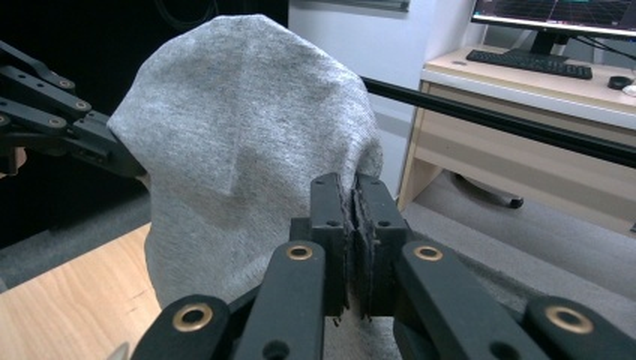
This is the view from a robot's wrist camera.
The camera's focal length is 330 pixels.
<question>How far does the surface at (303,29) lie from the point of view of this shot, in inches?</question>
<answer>62.0</answer>
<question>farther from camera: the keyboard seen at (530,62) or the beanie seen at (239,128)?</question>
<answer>keyboard</answer>
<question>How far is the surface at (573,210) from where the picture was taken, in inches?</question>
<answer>45.2</answer>
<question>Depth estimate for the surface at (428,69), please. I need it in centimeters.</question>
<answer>125.3</answer>
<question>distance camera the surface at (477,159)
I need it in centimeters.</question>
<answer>129.8</answer>
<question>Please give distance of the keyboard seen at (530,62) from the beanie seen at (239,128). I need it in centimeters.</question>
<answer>148.8</answer>
